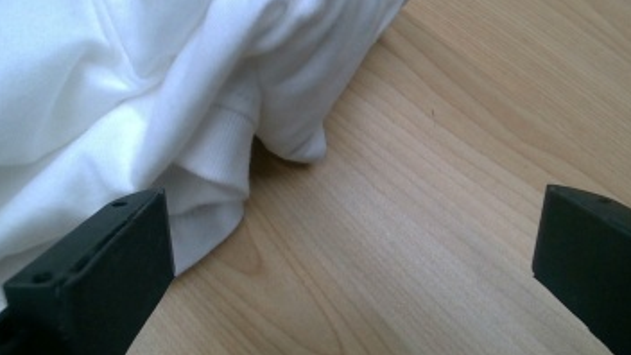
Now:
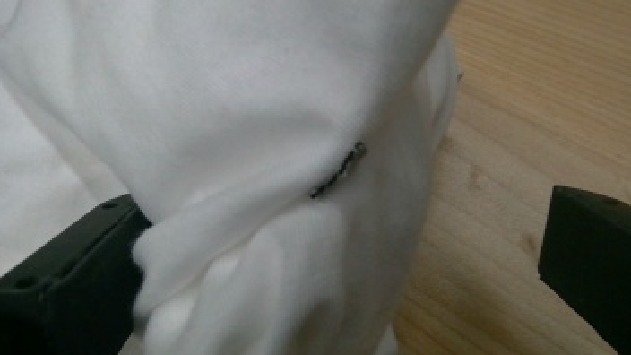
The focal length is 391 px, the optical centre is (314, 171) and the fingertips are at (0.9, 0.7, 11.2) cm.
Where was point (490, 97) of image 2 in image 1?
[423, 26]
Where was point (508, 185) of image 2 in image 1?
[436, 89]
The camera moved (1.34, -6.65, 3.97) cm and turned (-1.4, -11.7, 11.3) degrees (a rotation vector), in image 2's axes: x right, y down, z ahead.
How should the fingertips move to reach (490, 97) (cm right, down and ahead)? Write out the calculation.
In image 1: (423, 26)
Lens distortion: small
Corrected for the turn = (423, 26) rotated by (1.4, 11.7, -11.3) degrees = (481, -25)
Disparity in y = -25 - 97 = -122 px
Pixels from centre = -25 - 171 = -196 px
Depth = (focal length * move down - pixels from centre * move ahead) / disparity = (391 * (-6.65) - (-196) * 3.97) / (-122) = (-2600.15 - (-778.12)) / (-122) = -1822.03 / (-122) = 14.9 cm
Right of the camera = (x - centre x) * depth / focal length = (490 - 314) * 14.9 / 391 = 6.7 cm
Down from the camera = (y - centre y) * depth / focal length = (97 - 171) * 14.9 / 391 = -2.8 cm
Offset = (right, down, depth) - fingertips = (6.7, -2.8, 14.9) - (0.9, 0.7, 11.2) = (5.8, -3.5, 3.7) cm
If I closed now, would that point be between the fingertips? no
